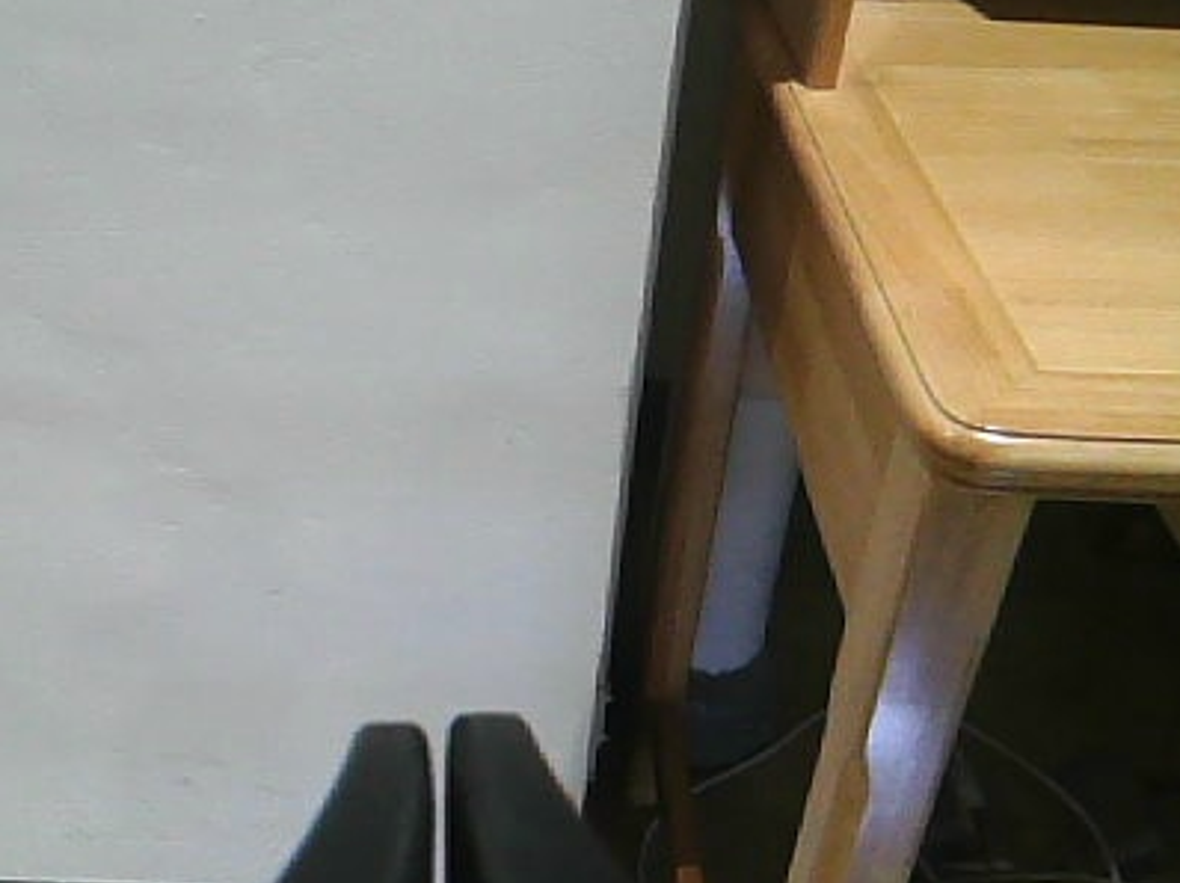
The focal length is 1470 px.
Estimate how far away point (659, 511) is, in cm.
114.9
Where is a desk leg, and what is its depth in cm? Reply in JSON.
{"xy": [938, 552], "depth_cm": 53.4}
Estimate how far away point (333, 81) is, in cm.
72.5
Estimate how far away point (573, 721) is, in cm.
98.7
